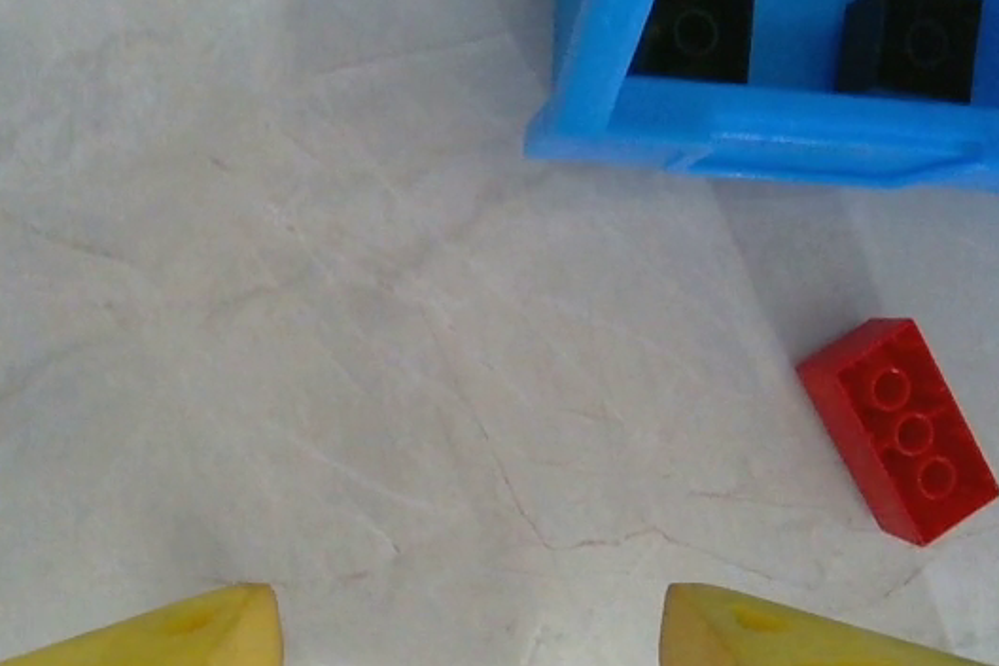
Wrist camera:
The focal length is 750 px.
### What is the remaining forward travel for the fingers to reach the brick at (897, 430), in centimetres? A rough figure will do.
About 12 centimetres, forward only.

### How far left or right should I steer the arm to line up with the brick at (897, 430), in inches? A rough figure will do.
Best guess: 5 inches to the right.

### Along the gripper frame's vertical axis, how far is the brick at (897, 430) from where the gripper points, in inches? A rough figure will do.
Move the gripper 2 inches down.

